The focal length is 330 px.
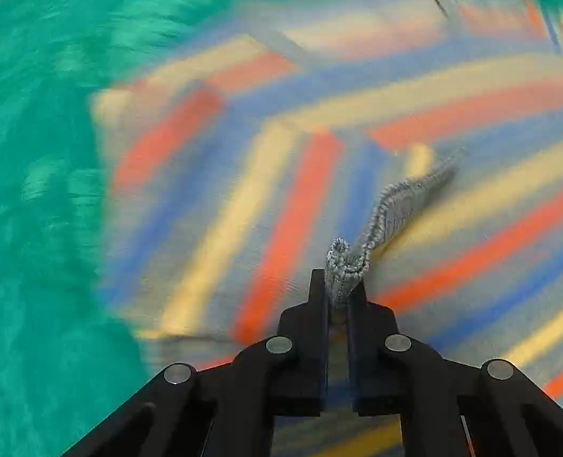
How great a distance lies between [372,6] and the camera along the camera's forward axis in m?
0.199

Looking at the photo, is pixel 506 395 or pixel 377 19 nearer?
pixel 506 395

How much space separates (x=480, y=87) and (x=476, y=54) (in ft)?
0.105

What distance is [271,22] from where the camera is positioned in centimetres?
21.0

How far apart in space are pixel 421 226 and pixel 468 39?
143 millimetres

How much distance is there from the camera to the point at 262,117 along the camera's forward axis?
0.581ft

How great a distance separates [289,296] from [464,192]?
0.317ft

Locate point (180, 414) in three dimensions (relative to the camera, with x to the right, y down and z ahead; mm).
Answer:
(-23, 40, 60)

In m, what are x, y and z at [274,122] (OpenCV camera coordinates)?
(-0.005, -0.058, 0.174)

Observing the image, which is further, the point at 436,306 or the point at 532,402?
the point at 436,306

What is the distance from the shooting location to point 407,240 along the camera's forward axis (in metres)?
0.140

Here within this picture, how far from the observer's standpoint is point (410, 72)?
16.6 cm

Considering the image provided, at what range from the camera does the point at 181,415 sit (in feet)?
0.196

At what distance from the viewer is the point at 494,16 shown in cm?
17.5

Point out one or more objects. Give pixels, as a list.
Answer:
- striped cloth (498, 171)

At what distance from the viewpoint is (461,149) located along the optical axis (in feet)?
0.479

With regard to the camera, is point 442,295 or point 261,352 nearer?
point 261,352

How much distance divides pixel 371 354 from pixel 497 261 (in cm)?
9.3
